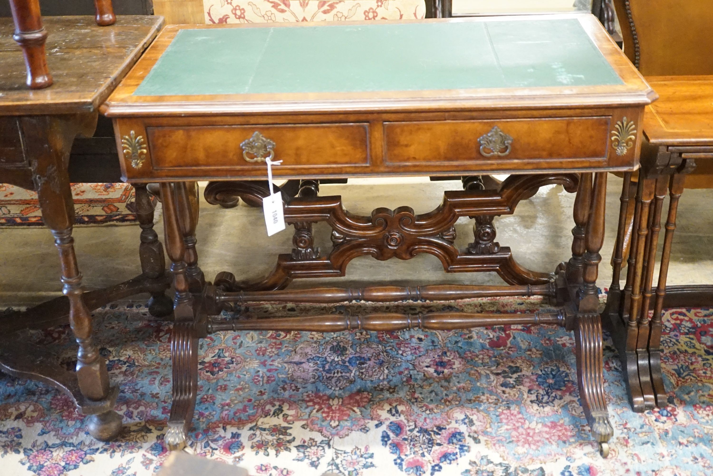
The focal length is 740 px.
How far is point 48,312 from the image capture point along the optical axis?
259 centimetres

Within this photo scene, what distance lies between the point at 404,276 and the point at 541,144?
1295 mm

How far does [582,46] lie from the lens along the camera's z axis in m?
2.04

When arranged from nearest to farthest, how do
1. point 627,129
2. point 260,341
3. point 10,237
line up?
point 627,129
point 260,341
point 10,237

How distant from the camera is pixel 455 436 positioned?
2.18 m

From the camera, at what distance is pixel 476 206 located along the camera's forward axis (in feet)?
7.96

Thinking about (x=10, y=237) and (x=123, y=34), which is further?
(x=10, y=237)

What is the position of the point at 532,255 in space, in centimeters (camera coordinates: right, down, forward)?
(73, 7, 306)

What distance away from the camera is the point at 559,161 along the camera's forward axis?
1.82m

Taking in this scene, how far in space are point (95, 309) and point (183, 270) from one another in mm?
610

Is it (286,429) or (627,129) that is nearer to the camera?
(627,129)

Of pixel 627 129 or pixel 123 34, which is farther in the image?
pixel 123 34

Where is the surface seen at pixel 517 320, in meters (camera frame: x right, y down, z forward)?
(0.50, 0.26, 2.33)

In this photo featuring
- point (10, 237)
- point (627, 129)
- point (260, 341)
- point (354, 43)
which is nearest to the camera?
point (627, 129)

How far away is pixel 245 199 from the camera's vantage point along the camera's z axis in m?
2.44

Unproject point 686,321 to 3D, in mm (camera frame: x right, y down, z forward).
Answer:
(1184, 300, 2658)

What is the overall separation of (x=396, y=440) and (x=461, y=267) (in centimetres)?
69

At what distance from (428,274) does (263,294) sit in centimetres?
80

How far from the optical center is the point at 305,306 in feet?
9.26

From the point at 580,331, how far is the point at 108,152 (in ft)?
5.45

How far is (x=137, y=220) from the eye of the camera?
311 centimetres

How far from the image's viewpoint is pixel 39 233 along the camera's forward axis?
11.1ft

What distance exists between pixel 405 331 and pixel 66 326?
1.25m
